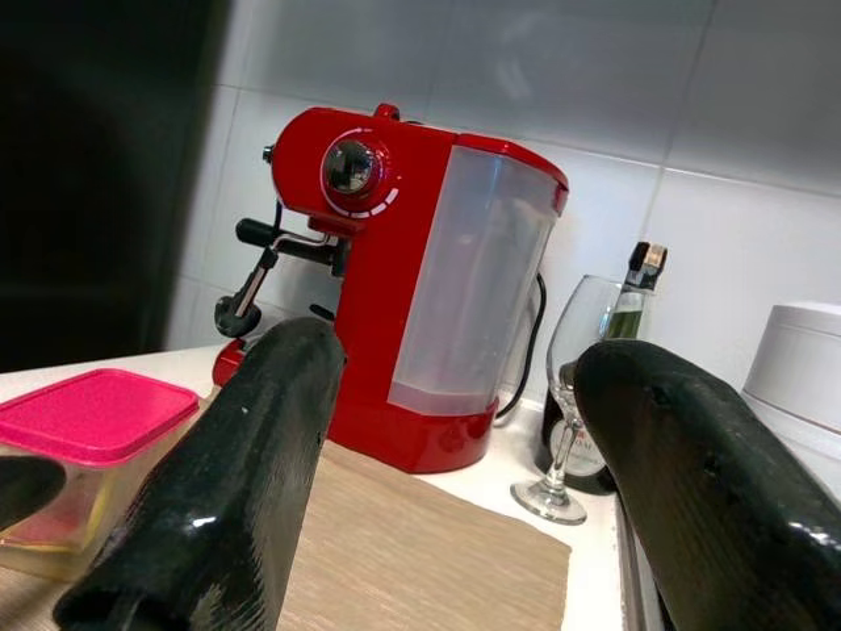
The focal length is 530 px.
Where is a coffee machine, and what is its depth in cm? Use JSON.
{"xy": [408, 276], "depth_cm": 43.8}
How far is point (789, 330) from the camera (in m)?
0.374
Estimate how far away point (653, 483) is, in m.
0.075
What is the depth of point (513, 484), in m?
0.470
